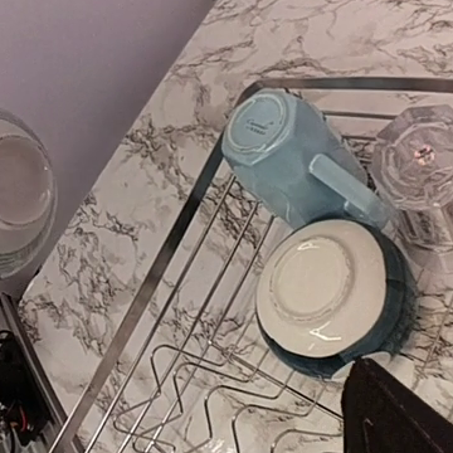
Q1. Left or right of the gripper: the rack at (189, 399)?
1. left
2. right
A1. 2

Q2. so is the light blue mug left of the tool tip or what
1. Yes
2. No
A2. 2

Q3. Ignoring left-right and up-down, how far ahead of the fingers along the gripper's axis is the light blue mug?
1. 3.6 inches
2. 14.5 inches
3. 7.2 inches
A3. 3

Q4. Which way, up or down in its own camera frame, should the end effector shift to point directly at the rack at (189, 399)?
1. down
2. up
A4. 1

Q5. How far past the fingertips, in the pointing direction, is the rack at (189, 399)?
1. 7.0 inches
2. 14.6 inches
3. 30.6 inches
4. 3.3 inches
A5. 1

